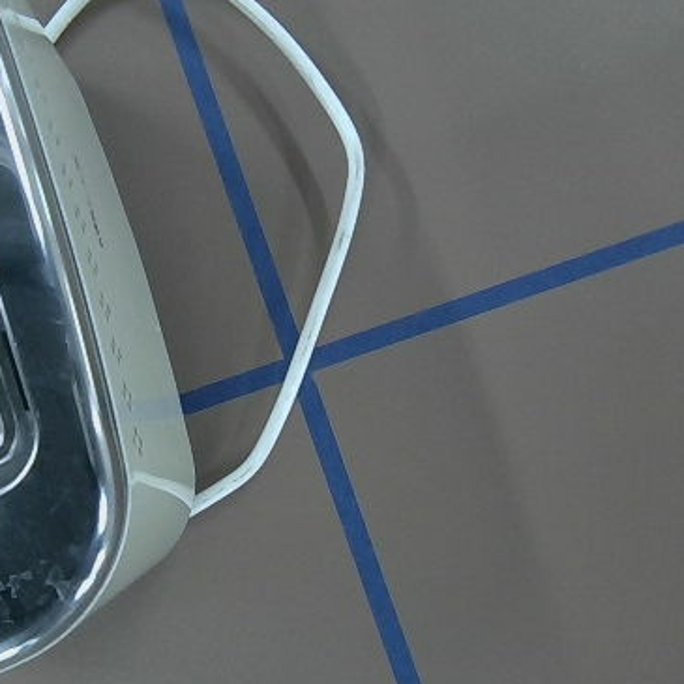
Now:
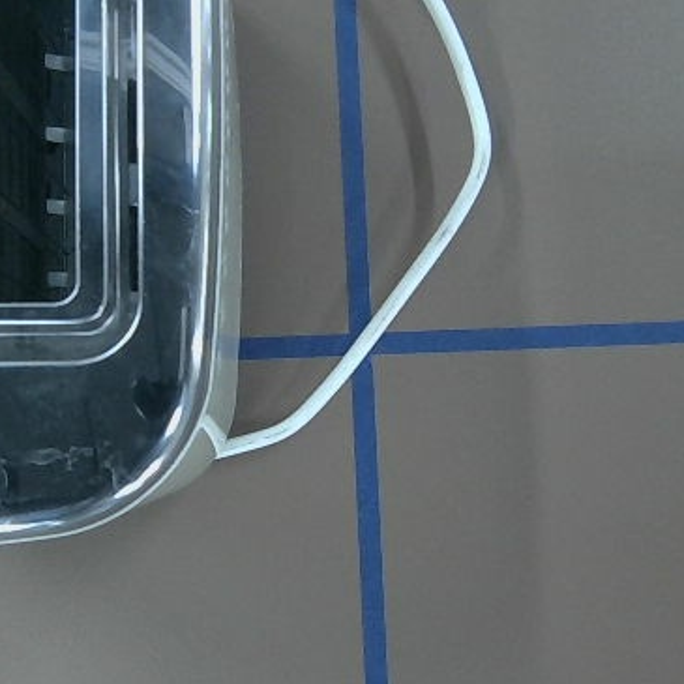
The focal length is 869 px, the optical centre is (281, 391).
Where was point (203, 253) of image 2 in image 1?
[81, 353]
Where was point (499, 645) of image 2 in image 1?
[514, 611]
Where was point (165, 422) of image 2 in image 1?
[93, 523]
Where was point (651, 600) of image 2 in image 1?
[646, 525]
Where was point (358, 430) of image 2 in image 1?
[320, 445]
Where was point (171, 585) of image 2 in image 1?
[187, 648]
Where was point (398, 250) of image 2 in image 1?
[306, 265]
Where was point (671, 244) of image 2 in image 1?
[563, 181]
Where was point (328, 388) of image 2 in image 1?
[279, 416]
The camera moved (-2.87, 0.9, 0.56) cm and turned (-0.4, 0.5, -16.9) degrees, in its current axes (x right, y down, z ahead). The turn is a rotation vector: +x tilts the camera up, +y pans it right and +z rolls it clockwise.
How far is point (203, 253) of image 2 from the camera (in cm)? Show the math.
In image 1: (81, 353)
Lens distortion: small
Without the rotation = (81, 353) rotated by (0.4, -0.5, 16.9) degrees = (94, 289)
Disparity in x = 94 - 203 = -109 px
Pixels from centre = 94 - 281 = -187 px
Depth = (focal length * move right - pixels from centre * move ahead) / disparity = (869 * (-2.87) - (-187) * 0.56) / (-109) = (-2494.03 - (-104.72)) / (-109) = -2389.31 / (-109) = 21.9 cm
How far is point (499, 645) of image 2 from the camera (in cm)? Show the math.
In image 1: (514, 611)
Lens distortion: small
Without the rotation = (514, 611) rotated by (0.4, -0.5, 16.9) degrees = (433, 661)
Disparity in x = 433 - 499 = -66 px
Pixels from centre = 433 - 281 = 152 px
Depth = (focal length * move right - pixels from centre * move ahead) / disparity = (869 * (-2.87) - 152 * 0.56) / (-66) = (-2494.03 - 85.12) / (-66) = -2579.15 / (-66) = 39.1 cm
